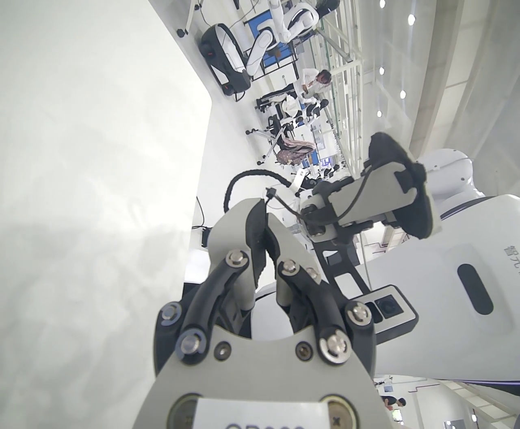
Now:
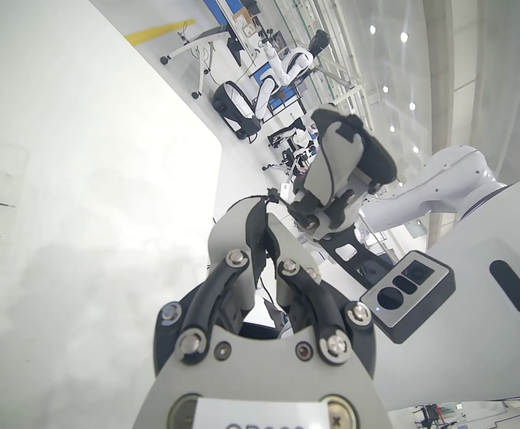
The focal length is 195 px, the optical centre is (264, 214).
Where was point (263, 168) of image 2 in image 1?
[247, 132]
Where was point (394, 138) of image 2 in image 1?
[378, 123]
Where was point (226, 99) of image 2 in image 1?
[215, 45]
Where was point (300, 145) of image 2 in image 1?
[288, 113]
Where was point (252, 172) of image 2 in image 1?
[235, 135]
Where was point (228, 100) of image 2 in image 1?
[218, 46]
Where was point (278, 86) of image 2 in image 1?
[275, 41]
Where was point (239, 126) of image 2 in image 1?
[226, 80]
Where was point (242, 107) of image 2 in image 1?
[233, 58]
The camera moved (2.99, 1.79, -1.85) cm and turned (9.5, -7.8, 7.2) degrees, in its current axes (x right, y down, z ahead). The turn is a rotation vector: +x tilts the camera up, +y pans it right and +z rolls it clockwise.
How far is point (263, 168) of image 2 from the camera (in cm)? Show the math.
Match in image 1: (247, 132)
Lens distortion: small
With the camera's turn undone = (247, 132) rotated by (-9.5, 7.8, -7.2) degrees = (266, 169)
Parallax in x = 266 - 263 = 3 px, too small to triangulate
Estimated depth ~ 311.4 cm
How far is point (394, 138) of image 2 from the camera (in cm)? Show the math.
Match in image 1: (378, 123)
Lens distortion: small
With the camera's turn undone = (378, 123) rotated by (-9.5, 7.8, -7.2) degrees = (396, 139)
Parallax in x = 396 - 394 = 2 px, too small to triangulate
Estimated depth ~ 526.0 cm
